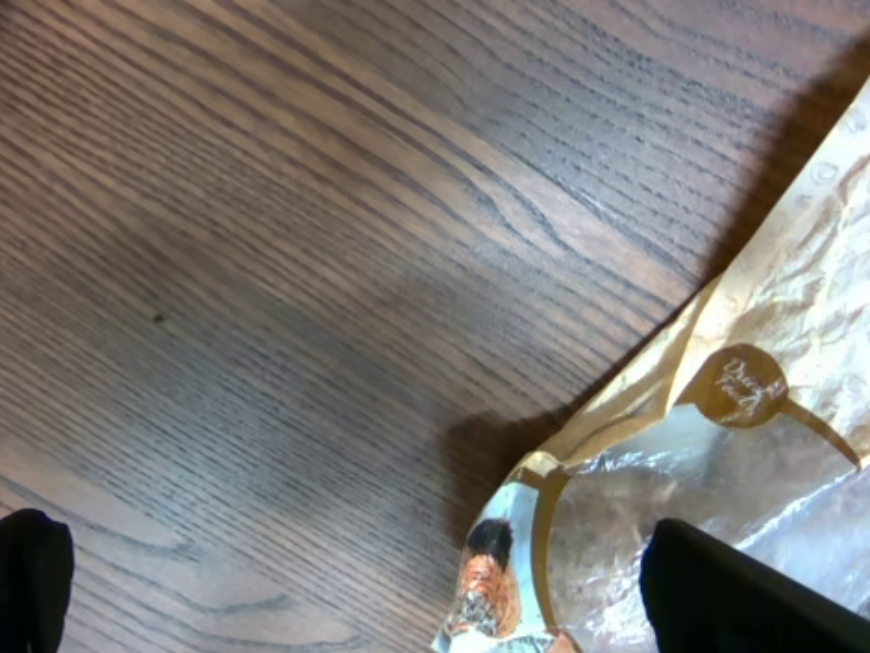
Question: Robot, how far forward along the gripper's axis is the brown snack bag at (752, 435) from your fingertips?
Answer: roughly 6.1cm

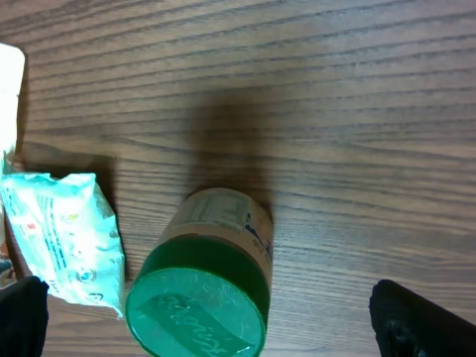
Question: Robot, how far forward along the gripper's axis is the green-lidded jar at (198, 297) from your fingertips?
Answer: roughly 3.0cm

